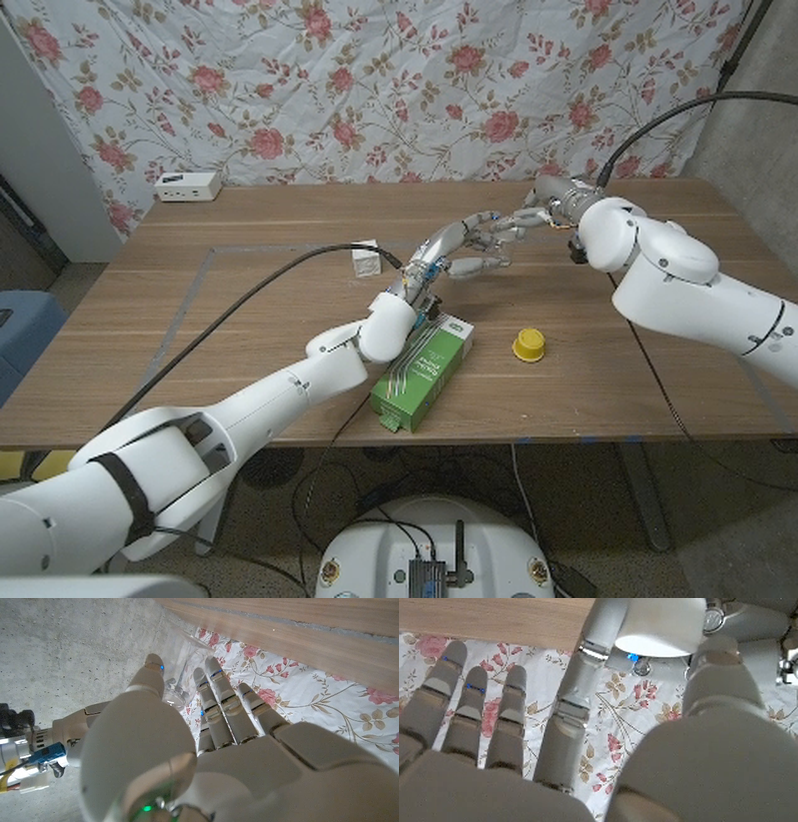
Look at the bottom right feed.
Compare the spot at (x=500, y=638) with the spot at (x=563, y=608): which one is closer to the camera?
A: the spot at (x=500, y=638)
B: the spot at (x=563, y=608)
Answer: B
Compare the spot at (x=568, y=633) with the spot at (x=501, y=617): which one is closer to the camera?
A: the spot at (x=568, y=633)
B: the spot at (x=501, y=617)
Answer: B
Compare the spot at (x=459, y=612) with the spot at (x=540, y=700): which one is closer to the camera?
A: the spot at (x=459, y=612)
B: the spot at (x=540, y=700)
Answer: A
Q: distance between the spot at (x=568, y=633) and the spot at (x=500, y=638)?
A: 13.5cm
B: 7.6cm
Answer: A
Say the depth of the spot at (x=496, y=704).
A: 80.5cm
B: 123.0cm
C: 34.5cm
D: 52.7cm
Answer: D
